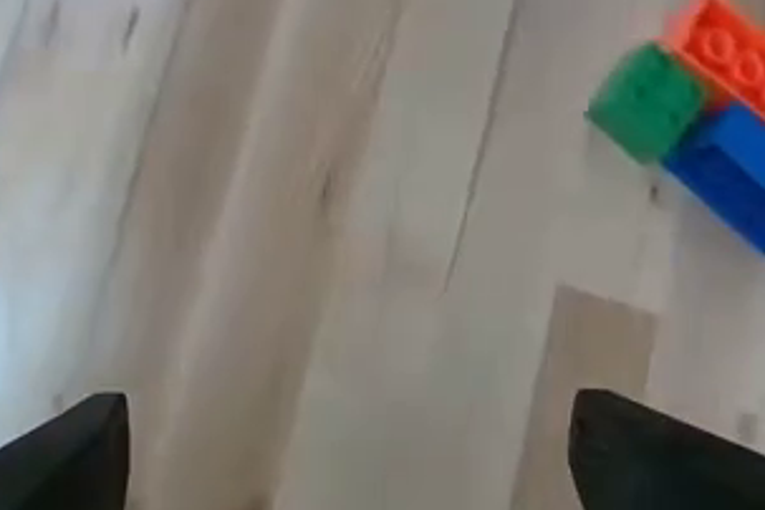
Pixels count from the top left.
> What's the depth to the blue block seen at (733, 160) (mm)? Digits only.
304
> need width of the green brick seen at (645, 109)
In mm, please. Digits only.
35
